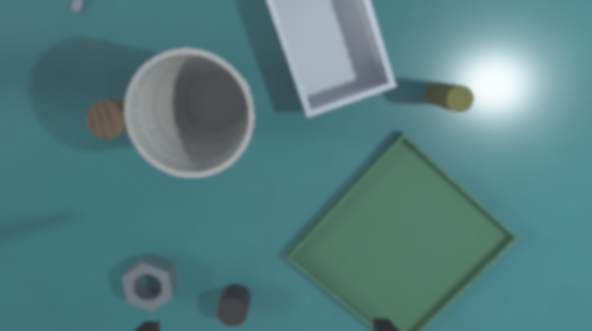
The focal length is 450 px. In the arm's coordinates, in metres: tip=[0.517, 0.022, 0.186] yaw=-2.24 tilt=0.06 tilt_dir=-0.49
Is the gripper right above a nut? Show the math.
Nut: pixel (143, 290)
Going straight down, the gripper lands at: (282, 180)
Gap right in the image ≈ -0.121 m
Gap up in the image ≈ -0.096 m
Image right, in the arm's axes = (cos(yaw), sin(yaw)) = (cos(-2.24), sin(-2.24)) = (-0.620, -0.784)
Image up, in the arm's axes = (-sin(yaw), cos(yaw)) = (0.784, -0.620)
Move = gap right · image right + gap up · image up = -0.121 · (-0.620, -0.784) + (-0.096) · (0.784, -0.620) = (0.000, 0.154) m
Goal = tip + move = (0.517, 0.022) + (0.000, 0.154) = (0.517, 0.176) m
Distance to move = √(0.000² + 0.154²) = 0.154 m
Lined up (within 0.02 m)? 0.154 ≥ 0.02, so no
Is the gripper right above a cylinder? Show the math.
Cylinder: pixel (448, 97)
Going straight down, the gripper lands at: (282, 180)
Gap right in the image ≈ 0.116 m
Gap up in the image ≈ 0.073 m
Image right, in the arm's axes = (cos(yaw), sin(yaw)) = (cos(-2.24), sin(-2.24)) = (-0.620, -0.784)
Image up, in the arm's axes = (-sin(yaw), cos(yaw)) = (0.784, -0.620)
Move = gap right · image right + gap up · image up = 0.116 · (-0.620, -0.784) + 0.073 · (0.784, -0.620) = (-0.015, -0.136) m
Goal = tip + move = (0.517, 0.022) + (-0.015, -0.136) = (0.502, -0.114) m
Distance to move = √((-0.015)² + (-0.136)²) = 0.137 m
Lined up (within 0.02 m)? 0.137 ≥ 0.02, so no
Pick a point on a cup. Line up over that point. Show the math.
Cup: pixel (188, 113)
Going straight down, the gripper lands at: (282, 180)
Gap right in the image ≈ -0.072 m
Gap up in the image ≈ 0.058 m
Image right, in the arm's axes = (cos(yaw), sin(yaw)) = (cos(-2.24), sin(-2.24)) = (-0.620, -0.784)
Image up, in the arm's axes = (-sin(yaw), cos(yaw)) = (0.784, -0.620)
Move = gap right · image right + gap up · image up = -0.072 · (-0.620, -0.784) + 0.058 · (0.784, -0.620) = (0.090, 0.020) m
Goal = tip + move = (0.517, 0.022) + (0.090, 0.020) = (0.607, 0.042) m
Distance to move = √(0.090² + 0.020²) = 0.092 m
Already lined up (within 0.02 m)? 0.092 ≥ 0.02, so no
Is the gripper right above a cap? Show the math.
Cap: pixel (233, 304)
Going straight down, the gripper lands at: (282, 180)
Gap right in the image ≈ -0.041 m
Gap up in the image ≈ -0.100 m
Image right, in the arm's axes = (cos(yaw), sin(yaw)) = (cos(-2.24), sin(-2.24)) = (-0.620, -0.784)
Image up, in the arm's axes = (-sin(yaw), cos(yaw)) = (0.784, -0.620)
Move = gap right · image right + gap up · image up = -0.041 · (-0.620, -0.784) + (-0.100) · (0.784, -0.620) = (-0.053, 0.094) m
Goal = tip + move = (0.517, 0.022) + (-0.053, 0.094) = (0.464, 0.116) m
Distance to move = √((-0.053)² + 0.094²) = 0.108 m
Lined up (within 0.02 m)? 0.108 ≥ 0.02, so no
